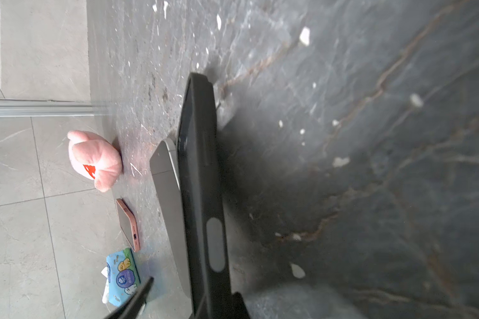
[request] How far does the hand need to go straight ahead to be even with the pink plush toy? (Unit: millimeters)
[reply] Approximately 296 mm
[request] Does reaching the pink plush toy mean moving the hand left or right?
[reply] Left
